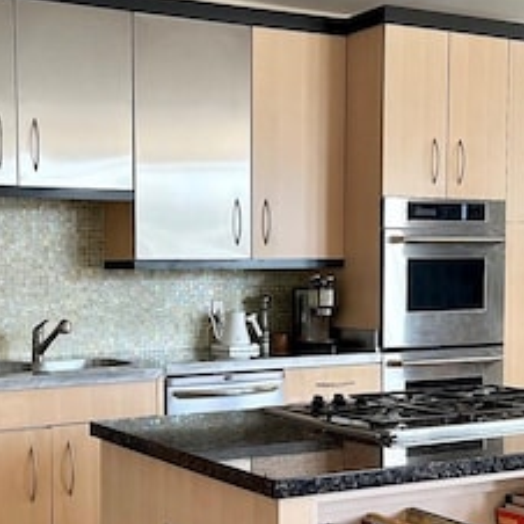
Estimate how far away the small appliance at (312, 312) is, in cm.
521.5
